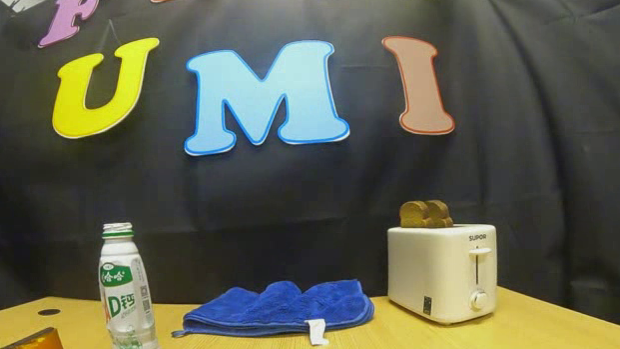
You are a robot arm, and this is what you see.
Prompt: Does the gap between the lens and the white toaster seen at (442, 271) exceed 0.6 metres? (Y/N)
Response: N

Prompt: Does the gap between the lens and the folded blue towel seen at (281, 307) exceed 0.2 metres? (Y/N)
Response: Y

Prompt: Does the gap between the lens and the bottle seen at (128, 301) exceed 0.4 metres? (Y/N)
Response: N

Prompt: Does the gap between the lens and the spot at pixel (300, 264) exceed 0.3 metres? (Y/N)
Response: Y

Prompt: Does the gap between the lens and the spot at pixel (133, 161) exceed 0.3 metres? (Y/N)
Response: Y

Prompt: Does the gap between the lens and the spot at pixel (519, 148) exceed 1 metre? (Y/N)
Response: N

